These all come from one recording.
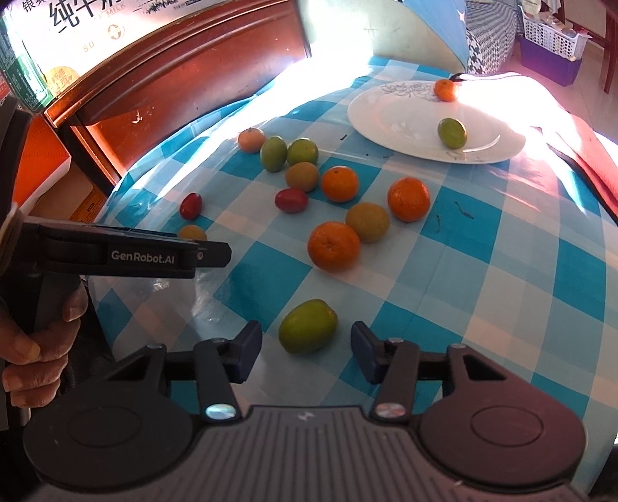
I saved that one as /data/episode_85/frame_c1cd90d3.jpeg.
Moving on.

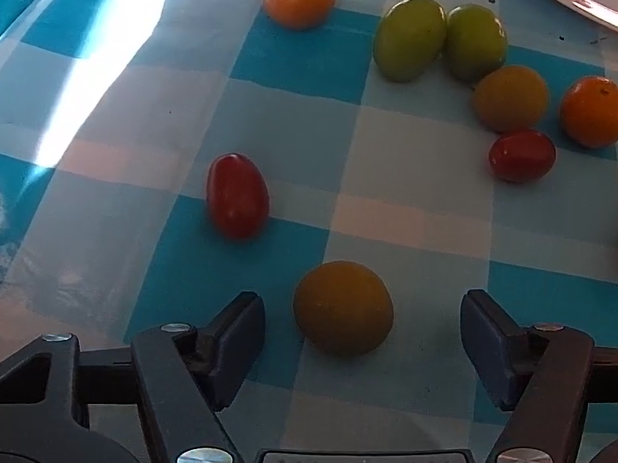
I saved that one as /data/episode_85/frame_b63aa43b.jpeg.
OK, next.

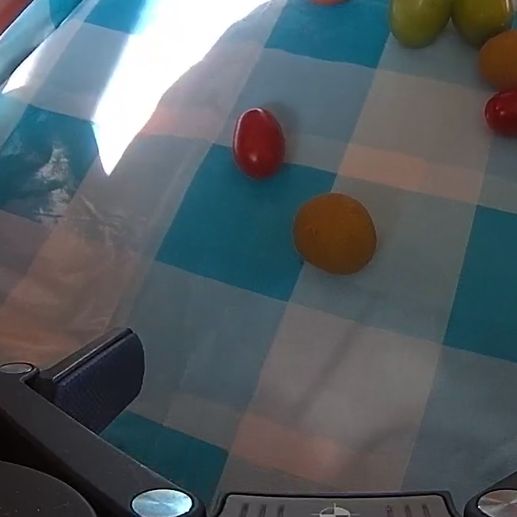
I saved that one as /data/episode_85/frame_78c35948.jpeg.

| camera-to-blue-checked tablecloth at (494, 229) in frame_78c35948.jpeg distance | 9 in |
